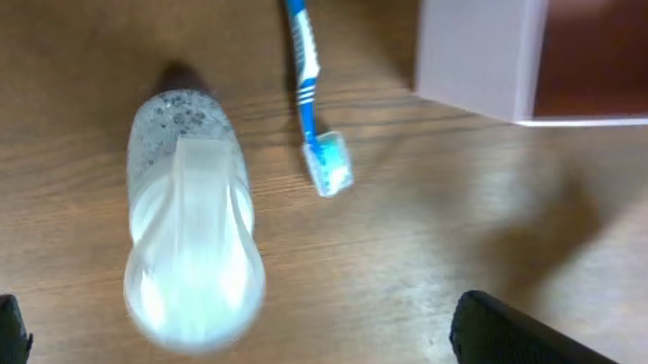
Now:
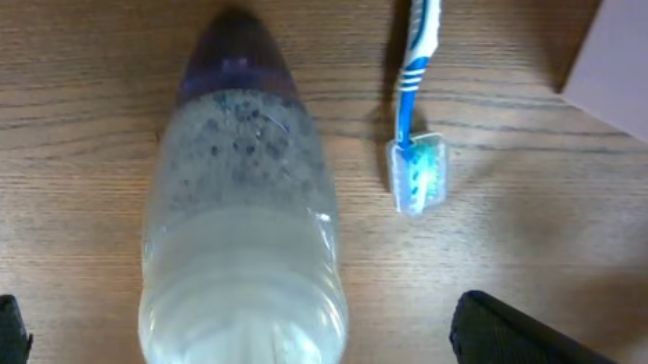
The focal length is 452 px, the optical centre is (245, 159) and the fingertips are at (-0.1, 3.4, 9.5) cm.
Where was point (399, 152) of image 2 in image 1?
[310, 149]
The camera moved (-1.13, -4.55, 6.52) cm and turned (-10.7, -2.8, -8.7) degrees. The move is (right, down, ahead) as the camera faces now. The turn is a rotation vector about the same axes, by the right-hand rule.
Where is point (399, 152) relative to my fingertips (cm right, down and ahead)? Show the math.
Match in image 1: (310, 149)
Lens distortion: small
Corrected for the turn = (310, 149) rotated by (10.7, 2.8, 8.7) degrees = (342, 75)
Parallax in y = 75 − 152 = -77 px
Pixels from centre = 75 − 159 = -84 px
Depth = (focal length × move down − pixels from centre × move ahead) ÷ parallax = (452 × (-4.55) − (-84) × 6.52) ÷ (-77) = (-2056.6 − (-547.68)) ÷ (-77) = -1508.92 ÷ (-77) = 19.6 cm
Right of the camera = (x − centre x) × depth ÷ focal length = (399 − 245) × 19.6 ÷ 452 = 6.7 cm
Down from the camera = (y − centre y) × depth ÷ focal length = (152 − 159) × 19.6 ÷ 452 = -0.3 cm
Offset = (right, down, depth) − fingertips = (6.7, -0.3, 19.6) − (-0.1, 3.4, 9.5) = (6.8, -3.7, 10.1) cm
If I closed now, would that point be between the fingertips? no
